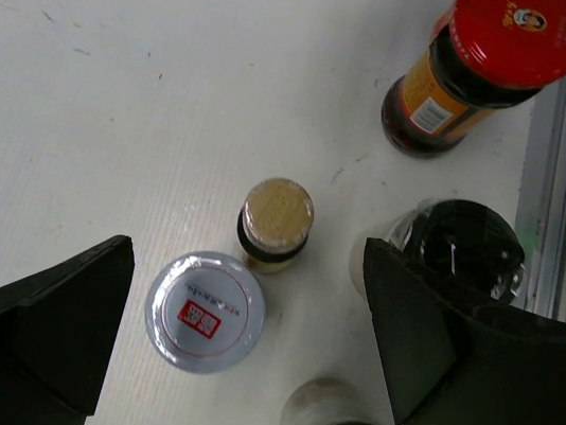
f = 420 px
Which side of the fingers is the red-lidded dark jar at (502, 41) on, and how far over (inches)? Digits only. Count right as positive. +4.7
How far must the arm move sideways so the gripper is aligned with the black-lidded shaker at (470, 248) (inches)? Digits only. Positive means right. +4.2
Should the end effector go left or right so it's aligned with the white jar at (207, 311)? left
Is the tiny yellow-capped bottle at (276, 223) on the gripper's right or left side? right
Estimate the camera's range to the tiny yellow-capped bottle at (276, 223). (in inches) Digits only. 6.4
